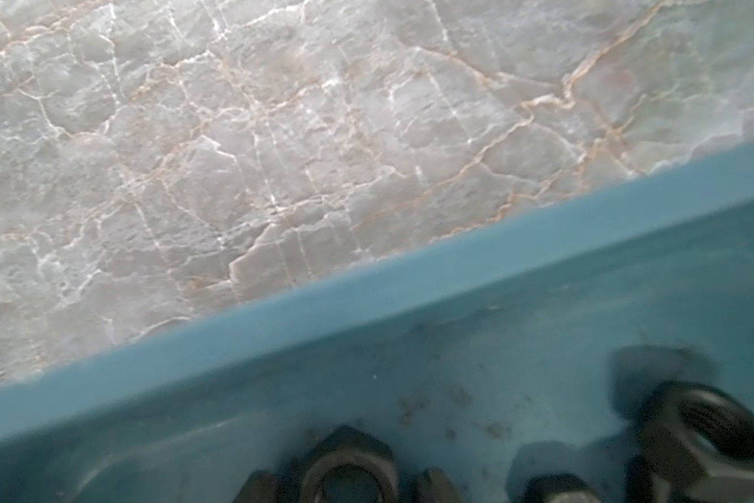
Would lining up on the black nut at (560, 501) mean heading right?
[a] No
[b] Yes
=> b
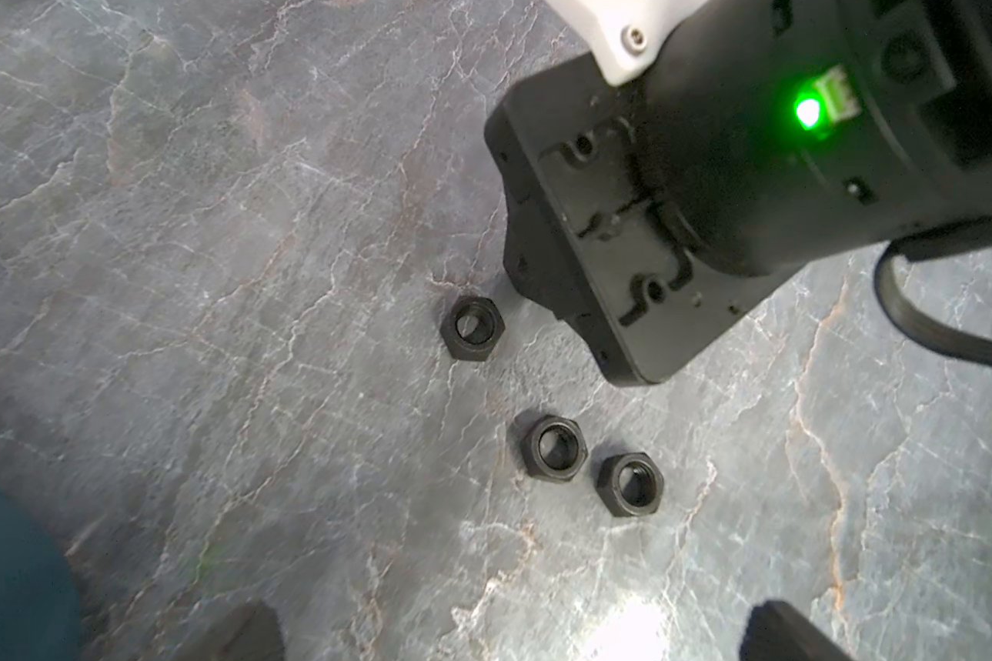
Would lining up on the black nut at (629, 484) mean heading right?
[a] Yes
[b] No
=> a
